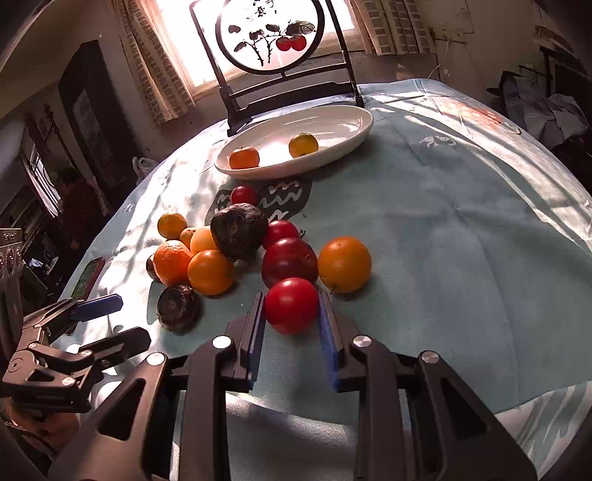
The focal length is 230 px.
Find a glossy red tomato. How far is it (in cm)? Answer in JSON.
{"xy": [291, 305], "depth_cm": 11.0}
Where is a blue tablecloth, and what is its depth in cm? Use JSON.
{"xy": [443, 241], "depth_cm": 14.8}
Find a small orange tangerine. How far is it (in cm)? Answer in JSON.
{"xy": [244, 157], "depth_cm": 29.8}
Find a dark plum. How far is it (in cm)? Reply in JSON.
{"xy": [289, 261], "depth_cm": 14.6}
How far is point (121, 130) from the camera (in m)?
1.188
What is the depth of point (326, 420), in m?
0.091
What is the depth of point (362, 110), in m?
0.318
